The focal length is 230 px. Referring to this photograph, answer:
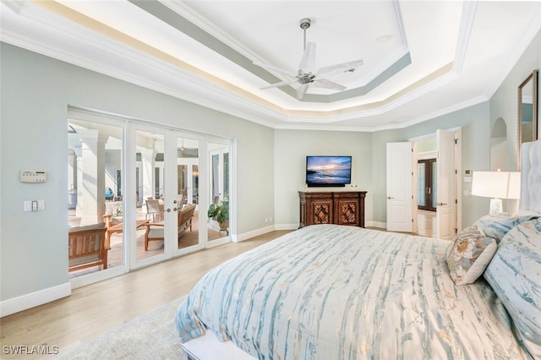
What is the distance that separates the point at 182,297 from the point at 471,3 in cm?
393

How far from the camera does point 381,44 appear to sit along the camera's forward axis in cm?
324

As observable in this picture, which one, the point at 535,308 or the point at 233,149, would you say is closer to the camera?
the point at 535,308

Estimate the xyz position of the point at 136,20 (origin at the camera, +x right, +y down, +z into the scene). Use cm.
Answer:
(-144, -171, 251)

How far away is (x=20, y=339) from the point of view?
1.97 metres

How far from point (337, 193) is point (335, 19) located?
3.70 meters

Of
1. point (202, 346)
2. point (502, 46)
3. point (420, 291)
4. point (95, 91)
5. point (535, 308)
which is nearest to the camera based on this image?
point (535, 308)

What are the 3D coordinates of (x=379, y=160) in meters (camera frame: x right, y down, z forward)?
(2.89, -0.50, 6.17)

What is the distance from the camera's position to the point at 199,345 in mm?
1598

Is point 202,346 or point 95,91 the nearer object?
point 202,346

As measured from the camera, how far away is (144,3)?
2307 mm

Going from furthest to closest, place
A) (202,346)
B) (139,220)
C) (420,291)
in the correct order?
(139,220)
(202,346)
(420,291)

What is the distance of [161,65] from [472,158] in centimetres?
524

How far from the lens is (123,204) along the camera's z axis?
3309mm

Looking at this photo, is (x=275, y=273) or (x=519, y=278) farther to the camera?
(x=275, y=273)

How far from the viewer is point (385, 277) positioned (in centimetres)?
142

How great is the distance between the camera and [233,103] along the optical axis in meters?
4.33

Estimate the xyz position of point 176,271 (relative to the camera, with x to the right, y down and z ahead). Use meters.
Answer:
(-1.35, 1.32, 3.36)

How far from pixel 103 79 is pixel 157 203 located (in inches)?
72.2

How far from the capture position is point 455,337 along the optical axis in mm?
941

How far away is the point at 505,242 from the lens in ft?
4.23

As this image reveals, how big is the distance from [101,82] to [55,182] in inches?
51.5

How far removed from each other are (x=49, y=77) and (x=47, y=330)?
252 centimetres
